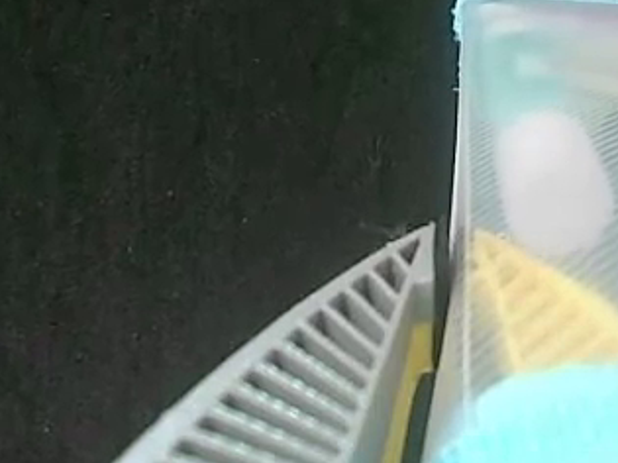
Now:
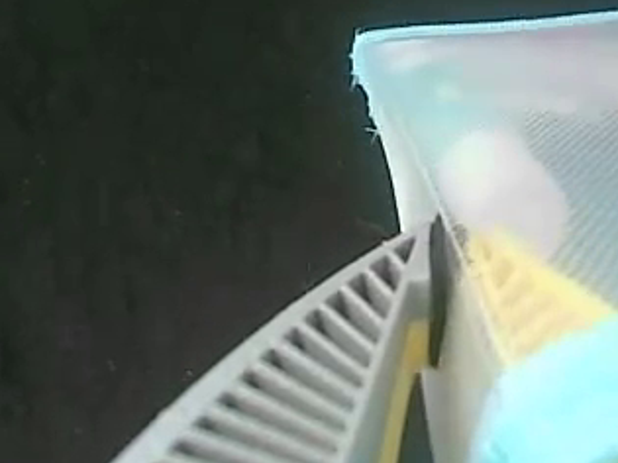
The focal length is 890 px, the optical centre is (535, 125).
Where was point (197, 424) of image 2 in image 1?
on the gripper
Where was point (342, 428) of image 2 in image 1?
on the gripper
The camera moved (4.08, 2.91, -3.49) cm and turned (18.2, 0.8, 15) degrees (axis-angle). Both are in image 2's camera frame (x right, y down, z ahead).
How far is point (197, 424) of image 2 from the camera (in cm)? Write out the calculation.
Same point in image 1: it moves with the camera, so can't triangulate
Depth ≈ 8.9 cm
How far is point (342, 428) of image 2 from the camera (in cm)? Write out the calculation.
Same point in image 1: it moves with the camera, so can't triangulate
Depth ≈ 9.3 cm
